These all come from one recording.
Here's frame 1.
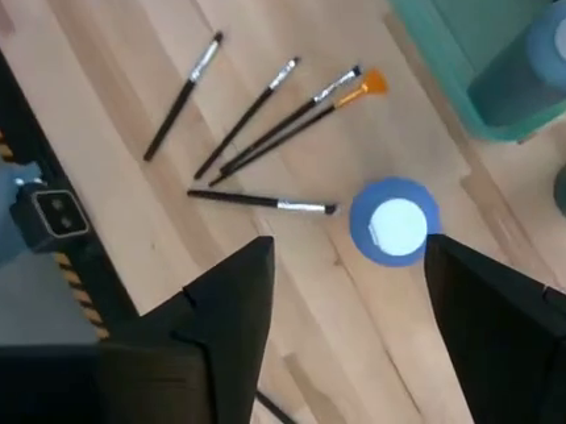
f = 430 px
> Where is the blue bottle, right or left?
Right.
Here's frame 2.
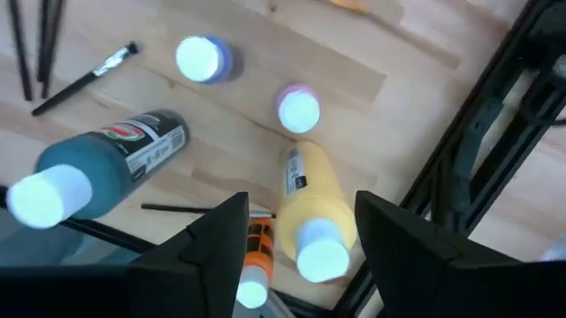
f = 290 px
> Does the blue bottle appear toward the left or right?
Left.
